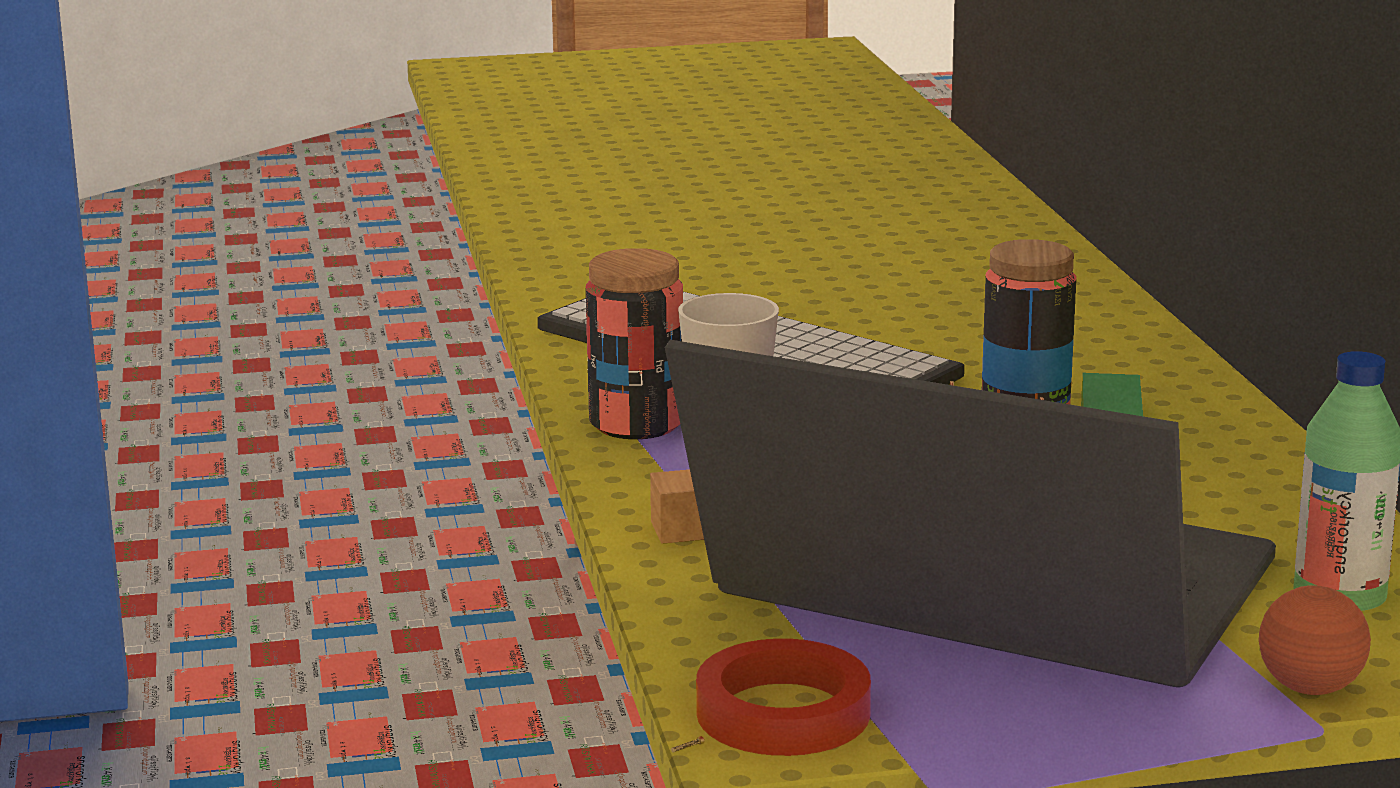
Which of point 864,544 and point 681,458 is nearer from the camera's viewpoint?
point 864,544

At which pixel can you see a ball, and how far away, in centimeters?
(1314,640), 149.4 centimeters

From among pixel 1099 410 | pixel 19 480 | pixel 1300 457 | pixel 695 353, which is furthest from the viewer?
pixel 19 480

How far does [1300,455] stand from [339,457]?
2335 mm

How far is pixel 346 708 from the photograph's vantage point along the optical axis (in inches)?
125.75

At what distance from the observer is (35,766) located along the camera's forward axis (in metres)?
3.061

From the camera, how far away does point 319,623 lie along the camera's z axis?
3.424 metres

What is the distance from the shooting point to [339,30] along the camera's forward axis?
5.807m

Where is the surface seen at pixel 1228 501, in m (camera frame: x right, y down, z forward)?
(0.385, 0.078, 1.810)

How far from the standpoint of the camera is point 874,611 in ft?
5.309

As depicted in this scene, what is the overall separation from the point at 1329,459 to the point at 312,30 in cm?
442.4

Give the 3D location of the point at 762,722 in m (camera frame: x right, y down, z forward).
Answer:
(0.037, 0.193, 1.460)

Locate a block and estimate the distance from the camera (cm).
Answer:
(674, 507), 174.0 cm

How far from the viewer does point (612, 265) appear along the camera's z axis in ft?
6.240

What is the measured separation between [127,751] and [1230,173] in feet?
5.101

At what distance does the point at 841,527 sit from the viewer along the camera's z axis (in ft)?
5.189

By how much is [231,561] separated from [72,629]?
0.494 meters

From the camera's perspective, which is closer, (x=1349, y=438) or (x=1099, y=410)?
(x=1099, y=410)

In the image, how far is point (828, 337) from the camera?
6.880ft
